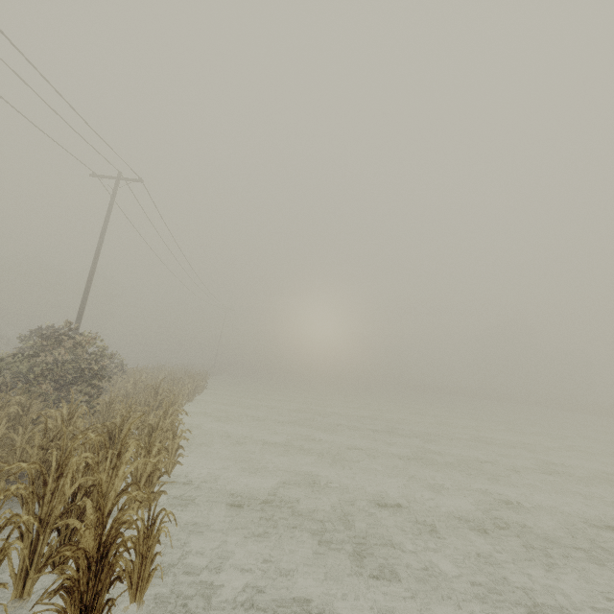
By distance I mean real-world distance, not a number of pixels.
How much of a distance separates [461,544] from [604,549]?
10.5 ft

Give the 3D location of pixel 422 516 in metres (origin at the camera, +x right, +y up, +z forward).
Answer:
(2.66, -4.82, 7.06)

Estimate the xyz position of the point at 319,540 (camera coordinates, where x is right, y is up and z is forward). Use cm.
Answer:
(24, -430, 565)

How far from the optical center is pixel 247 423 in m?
15.8

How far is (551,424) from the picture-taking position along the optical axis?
31812mm

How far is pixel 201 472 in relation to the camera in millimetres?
8414

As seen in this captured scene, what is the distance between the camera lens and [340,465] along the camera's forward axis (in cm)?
1021

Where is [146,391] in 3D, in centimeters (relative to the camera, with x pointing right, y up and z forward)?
(-692, -365, 1321)

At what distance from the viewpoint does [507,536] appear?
21.3ft

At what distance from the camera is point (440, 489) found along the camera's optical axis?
8891mm

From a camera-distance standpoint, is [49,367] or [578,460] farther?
[578,460]

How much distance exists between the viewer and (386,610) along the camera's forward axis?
13.5ft

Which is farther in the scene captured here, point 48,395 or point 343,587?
point 48,395

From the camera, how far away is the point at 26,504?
143 inches

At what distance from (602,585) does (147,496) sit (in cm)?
740

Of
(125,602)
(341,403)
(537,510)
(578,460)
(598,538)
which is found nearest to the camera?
(125,602)

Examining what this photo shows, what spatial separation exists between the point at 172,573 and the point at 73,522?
1889mm

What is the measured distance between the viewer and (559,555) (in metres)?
5.94

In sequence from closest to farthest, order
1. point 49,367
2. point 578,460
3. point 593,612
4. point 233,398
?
1. point 593,612
2. point 49,367
3. point 578,460
4. point 233,398

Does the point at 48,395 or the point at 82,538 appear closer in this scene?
the point at 82,538
